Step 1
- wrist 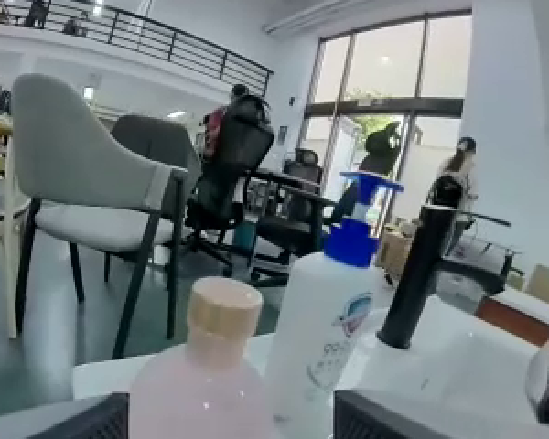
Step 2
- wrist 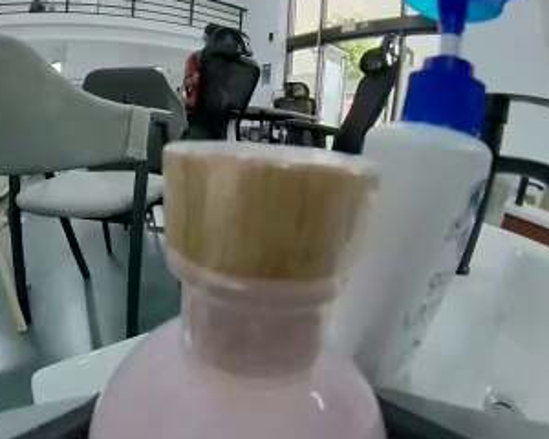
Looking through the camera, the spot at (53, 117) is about 1.3 ft away.
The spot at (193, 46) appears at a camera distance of 18.3 ft.
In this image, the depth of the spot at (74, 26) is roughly 12.5 ft.
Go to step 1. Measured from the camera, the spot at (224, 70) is 20.3 ft away.
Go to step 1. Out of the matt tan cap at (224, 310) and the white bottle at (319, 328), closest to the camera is the matt tan cap.
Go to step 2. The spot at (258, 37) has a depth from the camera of 19.4 ft.
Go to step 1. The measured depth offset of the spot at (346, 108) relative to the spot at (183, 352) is 18.3 ft.
